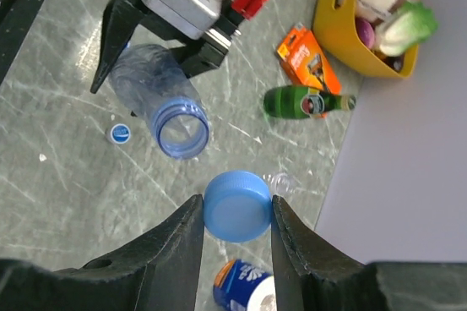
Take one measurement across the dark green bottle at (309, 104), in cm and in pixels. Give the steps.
Actual span: about 5.4 cm
Opposite edges: (309, 87), (309, 117)
Span in the image = 117 - 87 = 30 px
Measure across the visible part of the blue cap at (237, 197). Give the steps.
Actual span: about 3.3 cm
Opposite edges: (237, 171), (237, 242)
Span in the image = 242 - 171 = 71 px
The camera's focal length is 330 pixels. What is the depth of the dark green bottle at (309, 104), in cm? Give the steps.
Depth = focal length * actual span / span in the image = 330 * 5.4 / 30 = 59.4 cm
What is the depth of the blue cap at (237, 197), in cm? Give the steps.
Depth = focal length * actual span / span in the image = 330 * 3.3 / 71 = 15.3 cm
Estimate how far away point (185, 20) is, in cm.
19.8
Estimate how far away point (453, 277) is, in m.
0.033
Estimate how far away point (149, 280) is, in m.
0.069
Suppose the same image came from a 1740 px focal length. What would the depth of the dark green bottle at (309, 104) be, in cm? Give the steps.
Depth = focal length * actual span / span in the image = 1740 * 5.4 / 30 = 313.2 cm
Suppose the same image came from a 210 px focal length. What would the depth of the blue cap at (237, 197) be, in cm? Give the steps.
Depth = focal length * actual span / span in the image = 210 * 3.3 / 71 = 9.8 cm
